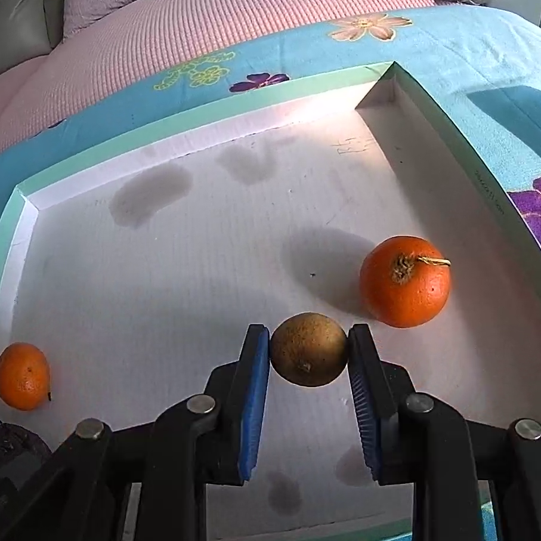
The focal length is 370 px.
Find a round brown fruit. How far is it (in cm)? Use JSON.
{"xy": [307, 346], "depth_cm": 11.2}
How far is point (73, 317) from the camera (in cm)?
17.3
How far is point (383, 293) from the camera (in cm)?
13.0
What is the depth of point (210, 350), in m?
0.15
